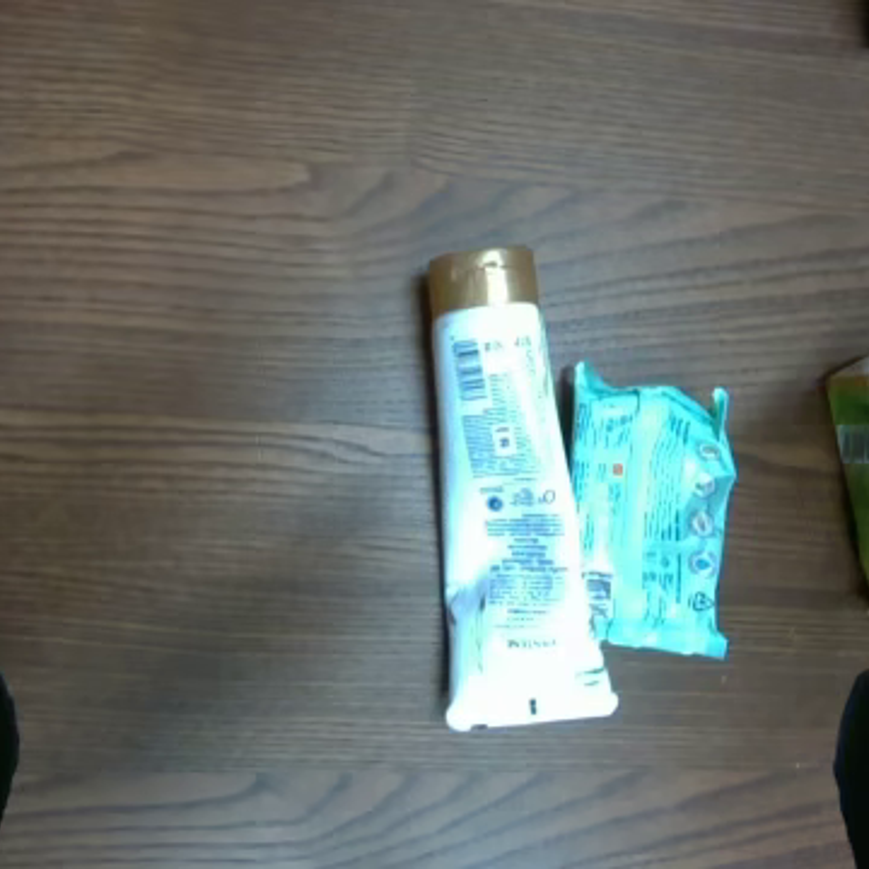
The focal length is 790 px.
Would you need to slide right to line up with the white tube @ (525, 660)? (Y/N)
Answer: Y.
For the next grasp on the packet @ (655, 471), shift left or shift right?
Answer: Right.
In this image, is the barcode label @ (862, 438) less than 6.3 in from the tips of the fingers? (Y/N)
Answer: N.
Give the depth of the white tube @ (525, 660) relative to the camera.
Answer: 13.4 in.
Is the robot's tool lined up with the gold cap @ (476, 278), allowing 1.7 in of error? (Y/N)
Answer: Y.
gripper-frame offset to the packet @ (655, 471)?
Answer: Right: 4.3 in, down: 3.9 in, forward: 9.5 in.
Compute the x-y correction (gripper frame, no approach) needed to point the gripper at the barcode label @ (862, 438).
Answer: Right: 8.5 in, down: 3.7 in.
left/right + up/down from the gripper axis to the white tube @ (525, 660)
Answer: Right: 1.9 in, down: 6.5 in.
